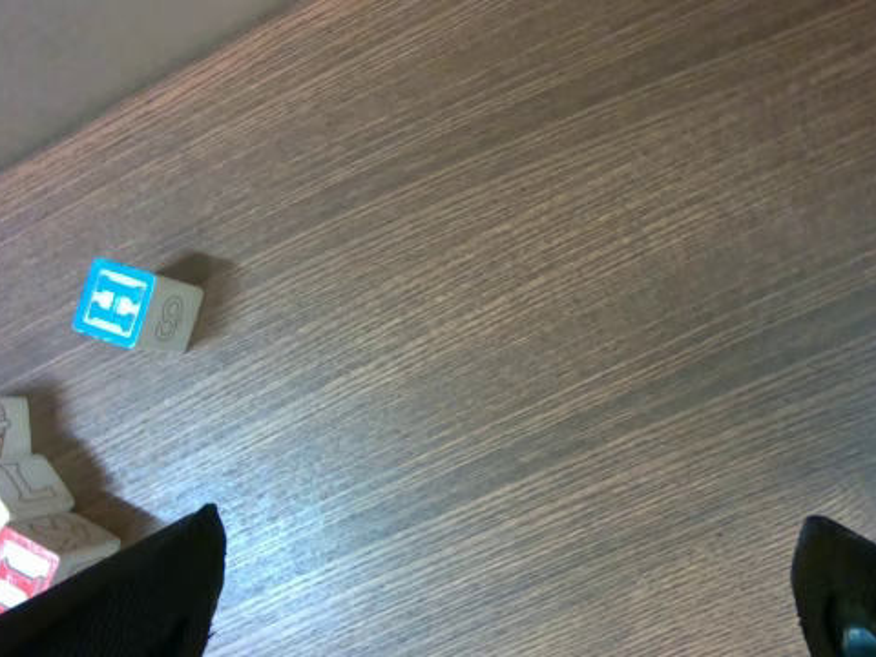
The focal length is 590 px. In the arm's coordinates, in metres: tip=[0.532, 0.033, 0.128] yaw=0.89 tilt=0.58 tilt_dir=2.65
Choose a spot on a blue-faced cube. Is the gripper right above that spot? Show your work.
Blue-faced cube: at (139, 307)
Going straight down, the gripper lands at: (553, 468)
Gap right in the image ≈ -0.159 m
Gap up in the image ≈ 0.059 m
Image right, in the arm's axes = (cos(yaw), sin(yaw)) = (cos(0.89), sin(0.89)) = (0.629, 0.777)
Image up, in the arm's axes = (-sin(yaw), cos(yaw)) = (-0.777, 0.629)
Move = gap right × image right + gap up × image up = -0.159 × (0.629, 0.777) + 0.059 × (-0.777, 0.629) = (-0.146, -0.086) m
New position = tip + move = (0.532, 0.033) + (-0.146, -0.086) = (0.386, -0.053) m
Length of the move = √((-0.146)² + (-0.086)²) = 0.169 m
Lined up (within 0.02 m)? 0.169 ≥ 0.02, so no
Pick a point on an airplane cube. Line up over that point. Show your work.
Airplane cube: at (46, 548)
Going straight down, the gripper lands at: (553, 468)
Gap right in the image ≈ -0.191 m
Gap up in the image ≈ -0.033 m
Image right, in the arm's axes = (cos(yaw), sin(yaw)) = (cos(0.89), sin(0.89)) = (0.629, 0.777)
Image up, in the arm's axes = (-sin(yaw), cos(yaw)) = (-0.777, 0.629)
Move = gap right × image right + gap up × image up = -0.191 × (0.629, 0.777) + (-0.033) × (-0.777, 0.629) = (-0.094, -0.169) m
New position = tip + move = (0.532, 0.033) + (-0.094, -0.169) = (0.438, -0.136) m
Length of the move = √((-0.094)² + (-0.169)²) = 0.193 m
Lined up already (within 0.02 m)? 0.193 ≥ 0.02, so no
